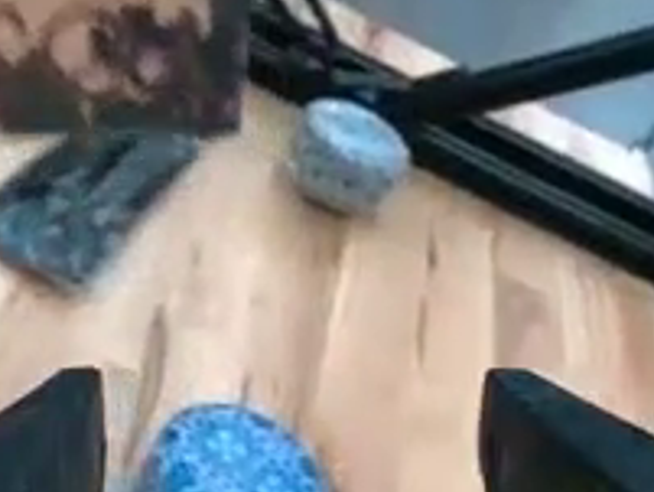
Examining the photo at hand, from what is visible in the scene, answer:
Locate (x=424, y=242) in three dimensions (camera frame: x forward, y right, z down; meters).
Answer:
(0.615, 0.054, -0.002)

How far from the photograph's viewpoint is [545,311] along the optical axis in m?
0.616

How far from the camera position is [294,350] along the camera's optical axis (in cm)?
48.6

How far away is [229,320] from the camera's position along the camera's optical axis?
477 mm

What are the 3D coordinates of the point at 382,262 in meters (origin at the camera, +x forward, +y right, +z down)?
(0.577, 0.028, 0.009)

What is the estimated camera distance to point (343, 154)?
0.562 m

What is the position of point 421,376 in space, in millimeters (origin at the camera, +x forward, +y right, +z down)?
(518, 44, 63)

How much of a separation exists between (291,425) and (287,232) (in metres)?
0.138

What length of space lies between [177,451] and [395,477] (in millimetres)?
135

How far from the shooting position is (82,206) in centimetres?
48.1

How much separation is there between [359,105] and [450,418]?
0.227 metres

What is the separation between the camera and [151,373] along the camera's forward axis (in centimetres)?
43.0

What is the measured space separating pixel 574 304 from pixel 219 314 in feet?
0.782

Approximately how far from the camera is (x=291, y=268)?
531 mm

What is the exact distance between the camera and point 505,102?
64.8cm

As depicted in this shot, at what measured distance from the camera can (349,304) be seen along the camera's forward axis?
53.4 centimetres

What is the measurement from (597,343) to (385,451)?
0.613 feet
